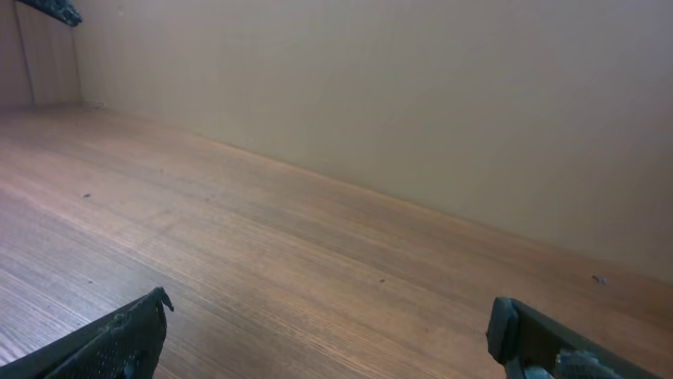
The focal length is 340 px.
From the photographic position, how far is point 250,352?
0.983 feet

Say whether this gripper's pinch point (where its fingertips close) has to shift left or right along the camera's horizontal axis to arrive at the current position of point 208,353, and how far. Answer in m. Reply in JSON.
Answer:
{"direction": "left", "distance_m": 0.107}

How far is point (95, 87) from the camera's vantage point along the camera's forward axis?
0.890 m

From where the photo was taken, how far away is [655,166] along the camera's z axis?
0.478 meters

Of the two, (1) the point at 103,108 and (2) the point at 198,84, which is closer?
(2) the point at 198,84

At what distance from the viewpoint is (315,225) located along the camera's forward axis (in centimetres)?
51.0

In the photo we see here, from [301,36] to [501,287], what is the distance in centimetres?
52.7

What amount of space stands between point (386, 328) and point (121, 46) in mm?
873

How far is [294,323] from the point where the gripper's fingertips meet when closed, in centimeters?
26.3

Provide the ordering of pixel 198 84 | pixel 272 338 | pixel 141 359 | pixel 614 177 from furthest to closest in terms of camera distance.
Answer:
1. pixel 198 84
2. pixel 614 177
3. pixel 272 338
4. pixel 141 359

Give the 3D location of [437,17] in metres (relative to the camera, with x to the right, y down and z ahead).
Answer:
(0.164, -0.267, 0.528)

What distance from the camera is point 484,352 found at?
13.37 inches

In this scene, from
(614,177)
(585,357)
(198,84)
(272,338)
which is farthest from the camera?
(198,84)

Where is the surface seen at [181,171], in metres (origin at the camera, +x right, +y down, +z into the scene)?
(-0.272, -0.032, 0.610)

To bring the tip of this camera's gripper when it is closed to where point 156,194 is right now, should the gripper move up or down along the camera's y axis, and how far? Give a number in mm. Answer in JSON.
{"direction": "up", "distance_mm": 26}

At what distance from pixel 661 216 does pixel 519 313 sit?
0.595 meters

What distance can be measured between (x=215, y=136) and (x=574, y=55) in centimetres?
68.6

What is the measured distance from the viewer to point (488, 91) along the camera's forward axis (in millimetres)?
532

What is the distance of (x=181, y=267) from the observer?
382mm

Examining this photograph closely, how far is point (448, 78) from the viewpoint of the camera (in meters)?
0.550

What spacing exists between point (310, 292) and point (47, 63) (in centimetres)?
90.2

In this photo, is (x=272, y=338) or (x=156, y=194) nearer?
(x=272, y=338)

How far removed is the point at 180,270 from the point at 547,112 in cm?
55.1

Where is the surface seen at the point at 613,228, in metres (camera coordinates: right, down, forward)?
(0.435, 0.062, 0.523)

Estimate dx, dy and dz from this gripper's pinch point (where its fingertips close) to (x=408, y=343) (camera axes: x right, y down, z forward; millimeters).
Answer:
(75, 118, 240)

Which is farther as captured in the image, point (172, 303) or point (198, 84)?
point (198, 84)

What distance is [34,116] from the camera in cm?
74.4
